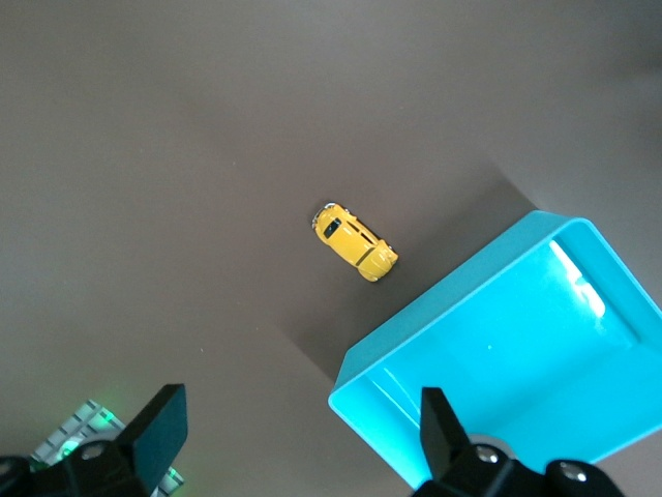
Not the pixel distance, the real one: how far is the turquoise rectangular plastic bin located at (539, 335) from the yellow beetle car located at (338, 228)?
A) 28.8 centimeters B) 46.6 centimeters
Answer: A
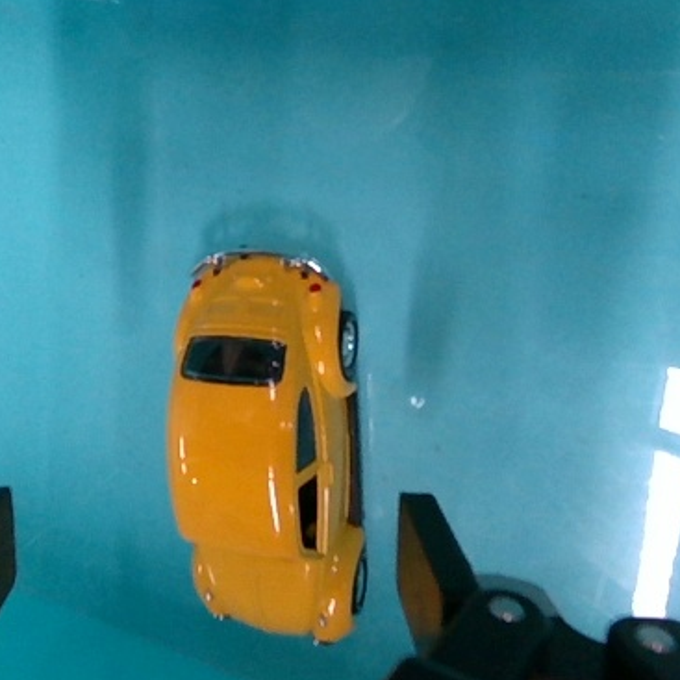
Not the pixel distance, the real one: how far is the yellow beetle car located at (264, 445) from the turquoise bin located at (0, 63)?
A) 14.1 centimeters B) 6.5 centimeters
Answer: A
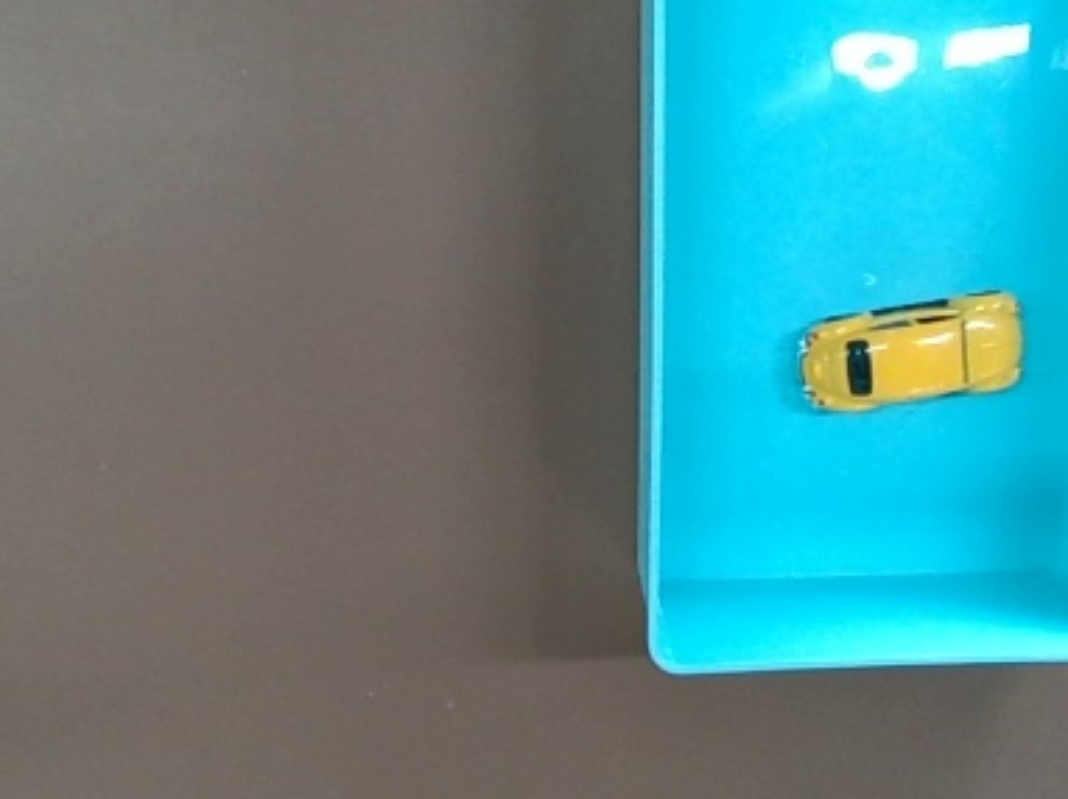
Not the pixel distance, the real one: how far is the turquoise rectangular plastic bin located at (943, 74) from the yellow beetle car located at (929, 350)?
A) 6.9 centimeters B) 13.2 centimeters C) 3.6 centimeters
Answer: B
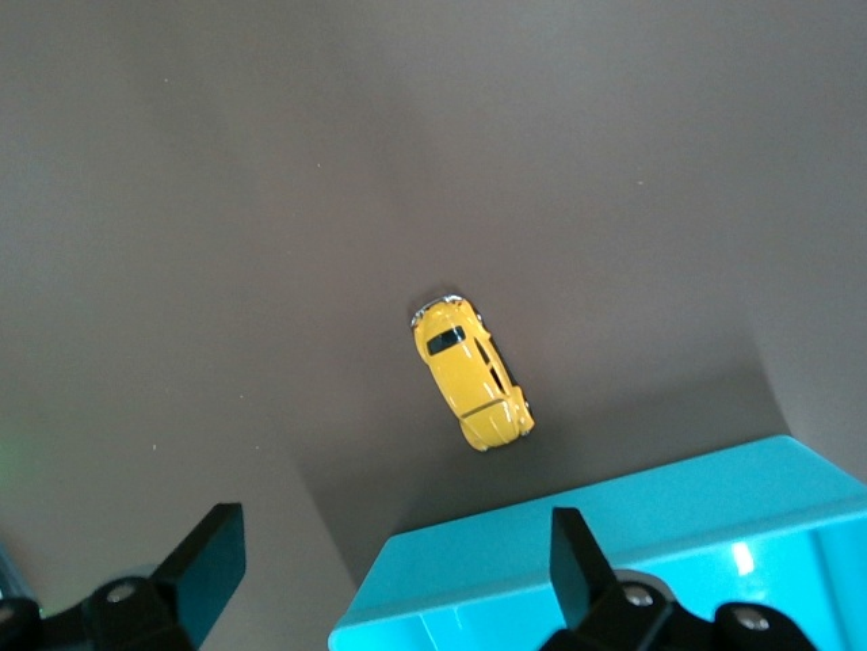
Not the pixel distance, the real one: how far is the turquoise bin located at (760, 522) from the yellow beetle car located at (455, 346)?
A) 11.4 centimeters B) 18.9 centimeters
Answer: B
